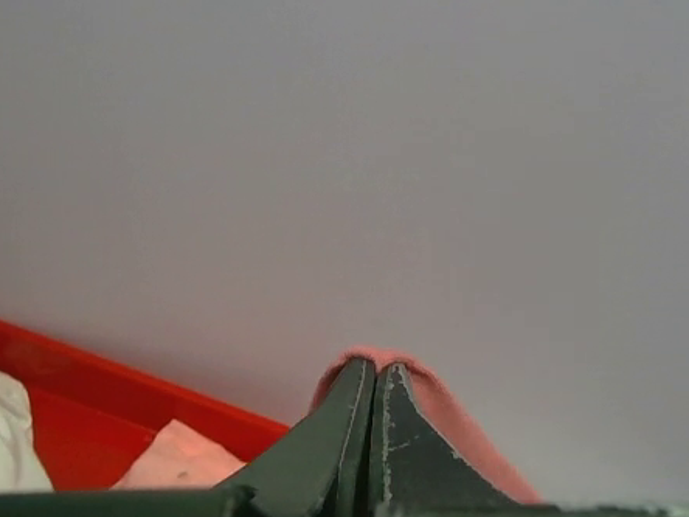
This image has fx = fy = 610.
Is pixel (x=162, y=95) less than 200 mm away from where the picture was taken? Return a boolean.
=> false
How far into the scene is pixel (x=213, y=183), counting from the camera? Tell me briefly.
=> 560 mm from the camera.
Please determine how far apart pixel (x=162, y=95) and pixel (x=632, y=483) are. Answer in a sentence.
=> That's roughly 716 mm.
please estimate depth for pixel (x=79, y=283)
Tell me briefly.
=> Depth: 657 mm.
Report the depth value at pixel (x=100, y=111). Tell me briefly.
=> 533 mm from the camera.
